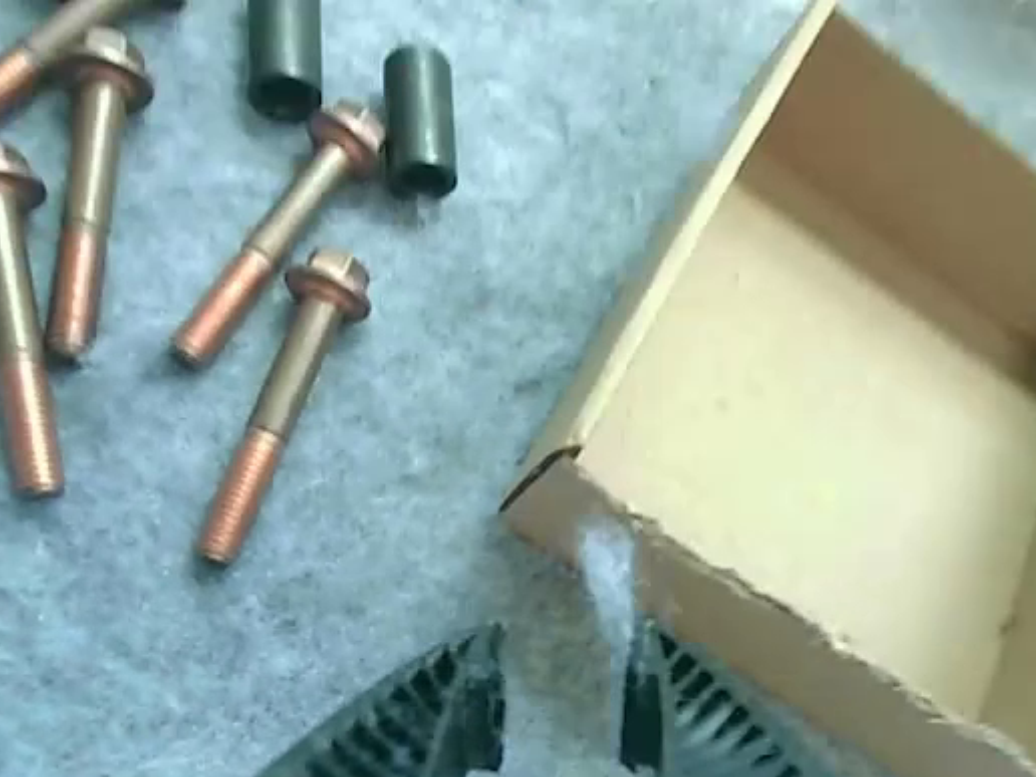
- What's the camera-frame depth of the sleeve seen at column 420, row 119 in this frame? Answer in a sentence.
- Measured from the camera, the sleeve seen at column 420, row 119 is 22 cm away.
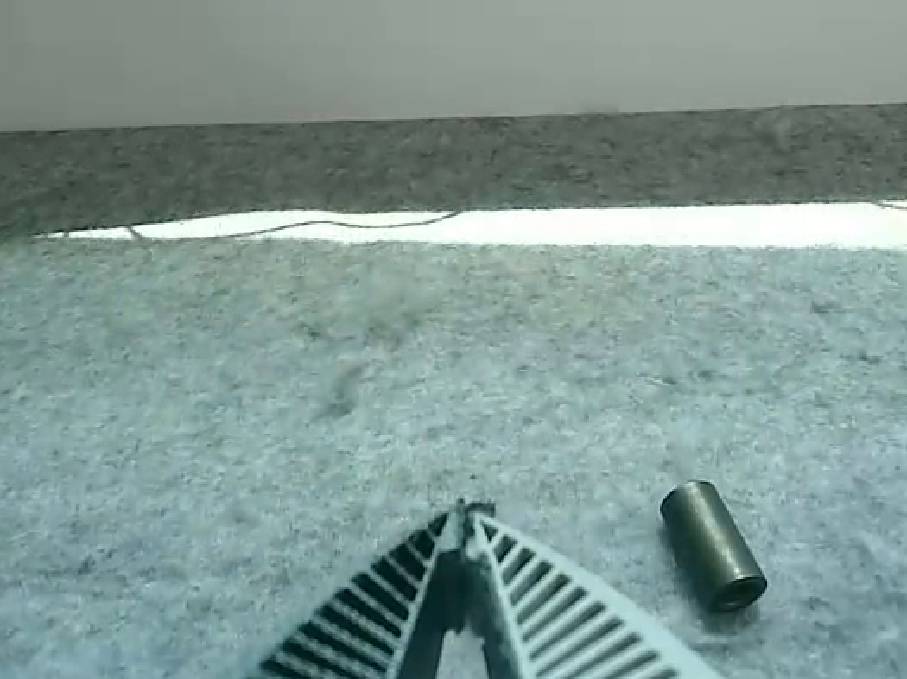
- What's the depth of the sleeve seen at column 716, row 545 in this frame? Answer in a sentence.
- Measured from the camera, the sleeve seen at column 716, row 545 is 22 cm away.
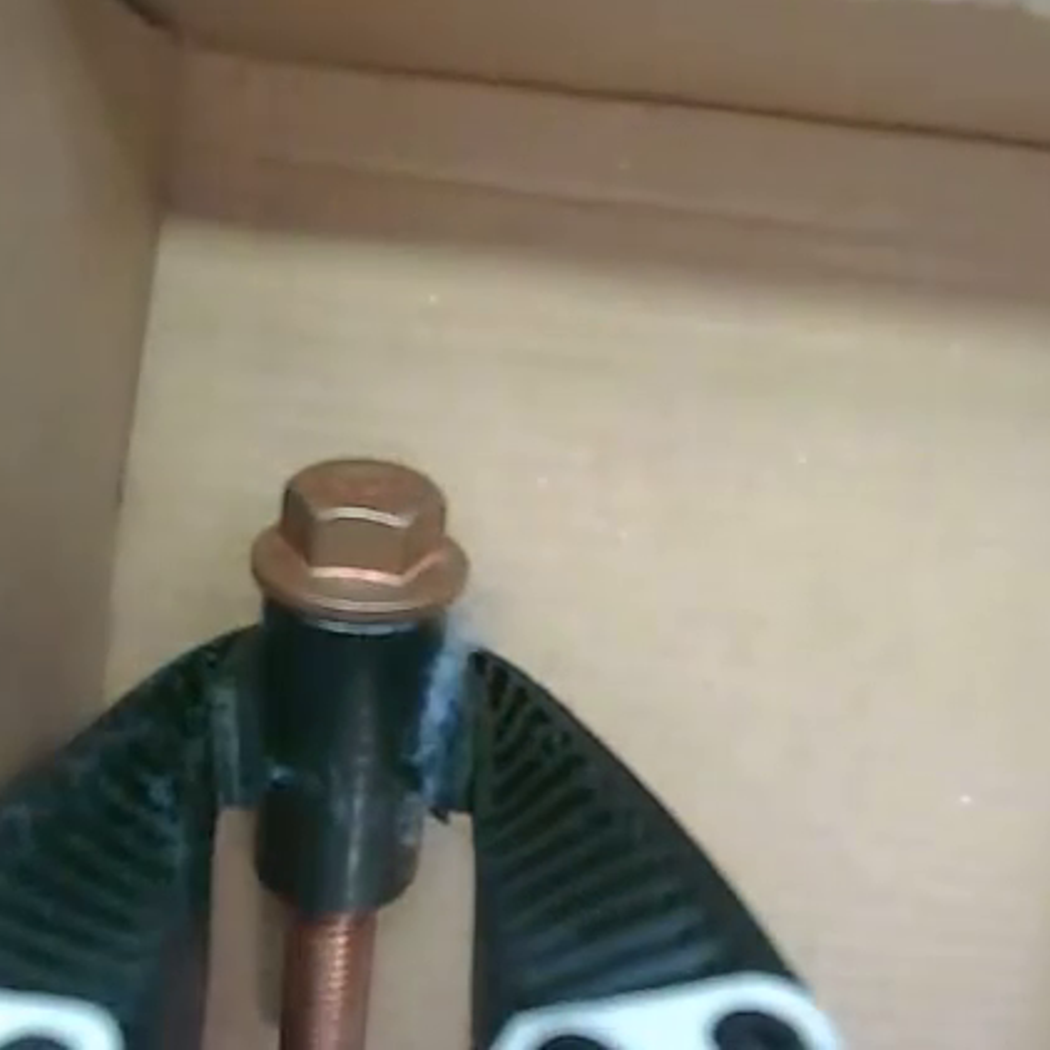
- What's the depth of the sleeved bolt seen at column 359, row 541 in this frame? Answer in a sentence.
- Measured from the camera, the sleeved bolt seen at column 359, row 541 is 10 cm away.
